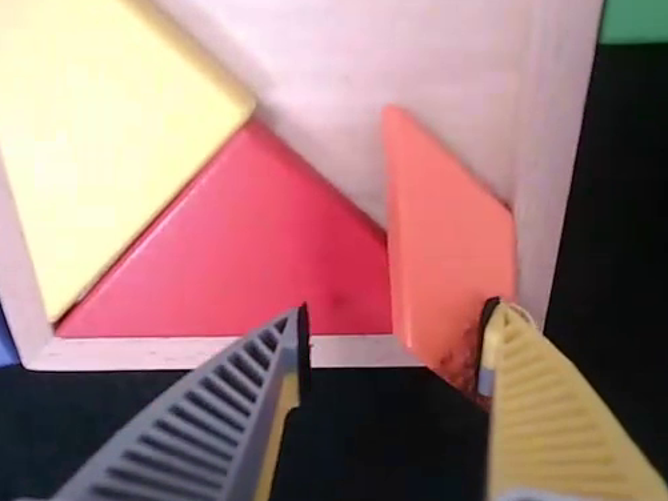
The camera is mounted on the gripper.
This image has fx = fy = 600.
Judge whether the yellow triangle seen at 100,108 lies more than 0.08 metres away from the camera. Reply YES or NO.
YES

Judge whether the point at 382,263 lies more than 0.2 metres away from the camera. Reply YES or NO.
NO

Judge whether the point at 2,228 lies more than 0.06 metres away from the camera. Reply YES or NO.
YES

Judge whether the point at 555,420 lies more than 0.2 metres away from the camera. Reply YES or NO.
NO

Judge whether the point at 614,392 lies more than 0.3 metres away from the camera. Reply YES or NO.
NO

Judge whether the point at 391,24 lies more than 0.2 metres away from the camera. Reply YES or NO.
NO

